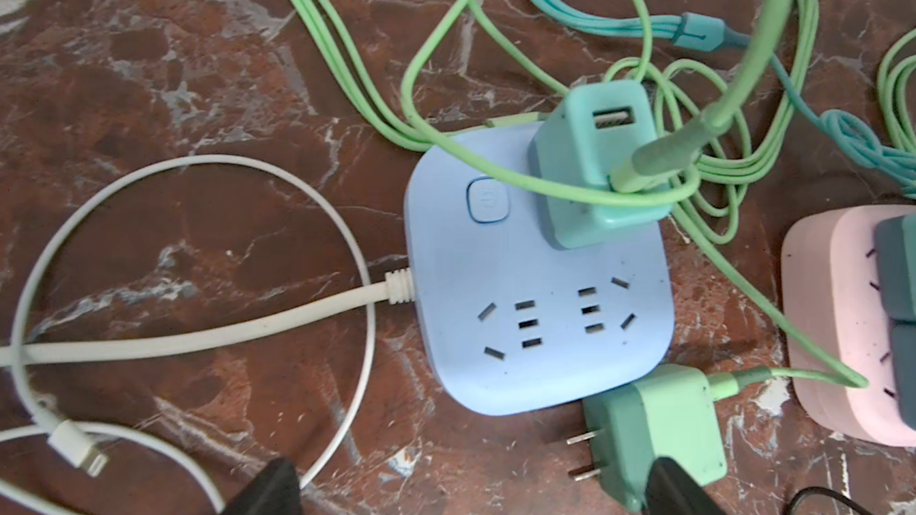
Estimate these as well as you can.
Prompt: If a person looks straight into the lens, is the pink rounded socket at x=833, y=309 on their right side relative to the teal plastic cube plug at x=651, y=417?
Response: No.

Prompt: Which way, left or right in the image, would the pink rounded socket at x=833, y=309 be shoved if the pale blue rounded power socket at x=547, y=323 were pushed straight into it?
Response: Right.

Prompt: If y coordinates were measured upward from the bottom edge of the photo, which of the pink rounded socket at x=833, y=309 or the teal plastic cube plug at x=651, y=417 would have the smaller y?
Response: The teal plastic cube plug.

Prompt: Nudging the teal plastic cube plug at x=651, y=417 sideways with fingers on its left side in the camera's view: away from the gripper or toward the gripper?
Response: Away from the gripper.

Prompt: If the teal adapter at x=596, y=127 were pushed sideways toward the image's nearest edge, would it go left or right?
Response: Right.

